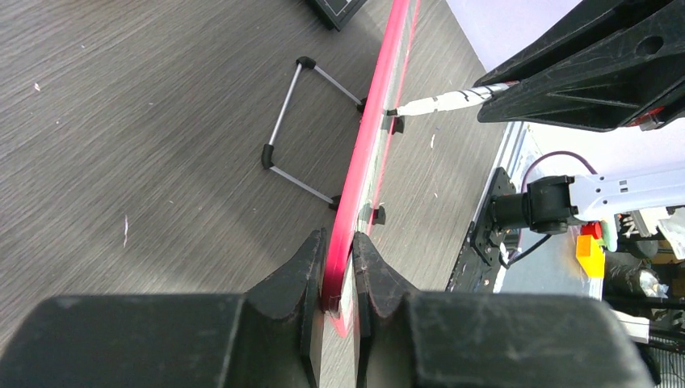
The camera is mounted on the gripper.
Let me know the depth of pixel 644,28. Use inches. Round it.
Roughly 6 inches.
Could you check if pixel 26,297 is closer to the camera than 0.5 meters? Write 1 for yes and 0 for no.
1
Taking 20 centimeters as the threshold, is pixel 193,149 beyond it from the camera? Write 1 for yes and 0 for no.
1
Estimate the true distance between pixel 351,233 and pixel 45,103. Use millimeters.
Roughly 281 millimeters.
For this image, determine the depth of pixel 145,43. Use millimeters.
Roughly 312 millimeters.
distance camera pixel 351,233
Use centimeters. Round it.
Roughly 11 centimeters.
